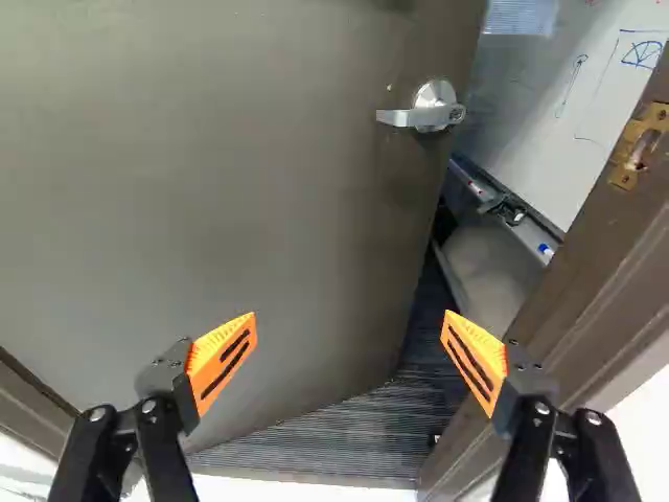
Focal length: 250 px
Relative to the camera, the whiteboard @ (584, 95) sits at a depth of 60.6 cm.
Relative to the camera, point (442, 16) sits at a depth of 38.6 cm.
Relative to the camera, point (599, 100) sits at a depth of 56.9 cm.
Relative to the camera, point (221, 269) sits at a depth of 49.3 cm.
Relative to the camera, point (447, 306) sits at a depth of 140.3 cm.
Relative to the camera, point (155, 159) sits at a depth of 35.8 cm.
